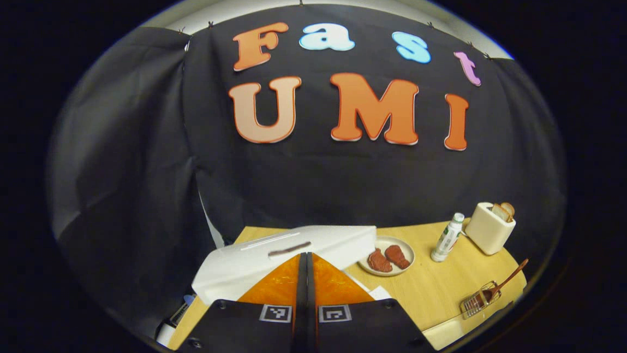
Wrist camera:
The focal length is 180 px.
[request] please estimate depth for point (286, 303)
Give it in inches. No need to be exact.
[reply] Somewhere near 3 inches.
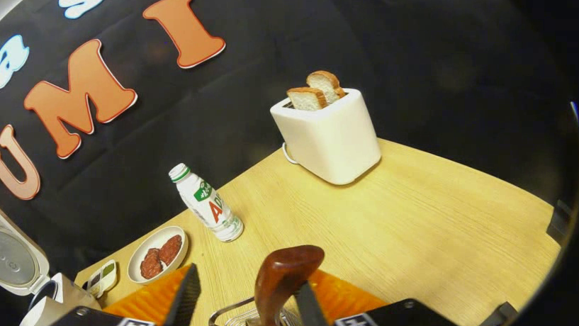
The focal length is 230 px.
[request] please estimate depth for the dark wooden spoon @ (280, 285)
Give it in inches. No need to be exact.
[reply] Somewhere near 4 inches.
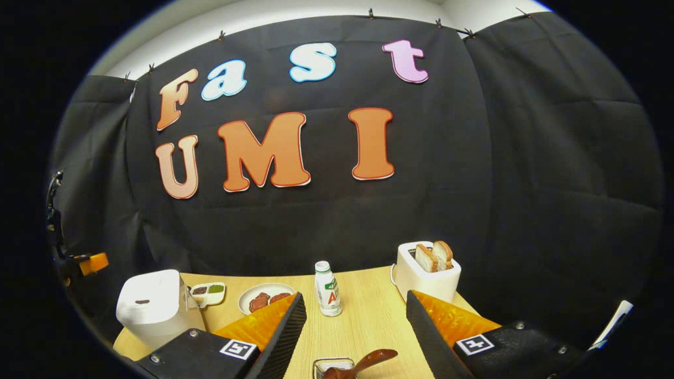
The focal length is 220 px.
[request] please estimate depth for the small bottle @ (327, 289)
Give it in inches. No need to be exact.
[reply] Somewhere near 18 inches.
